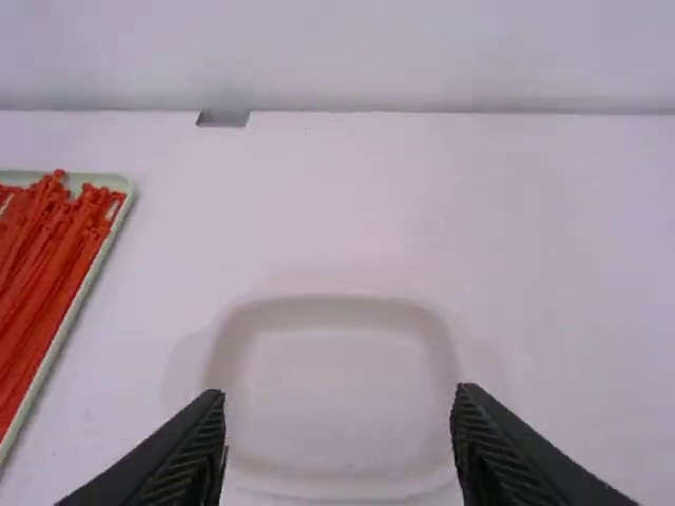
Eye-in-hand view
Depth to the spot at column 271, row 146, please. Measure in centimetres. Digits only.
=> 48.7
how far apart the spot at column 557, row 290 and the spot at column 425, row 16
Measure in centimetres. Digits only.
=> 30.8
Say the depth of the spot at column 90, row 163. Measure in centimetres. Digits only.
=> 48.6
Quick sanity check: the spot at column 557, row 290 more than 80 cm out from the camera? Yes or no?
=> No
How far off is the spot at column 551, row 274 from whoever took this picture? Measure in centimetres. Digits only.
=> 37.3
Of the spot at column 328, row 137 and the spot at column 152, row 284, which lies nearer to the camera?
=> spot at column 152, row 284
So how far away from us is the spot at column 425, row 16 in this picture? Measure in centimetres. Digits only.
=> 43.1
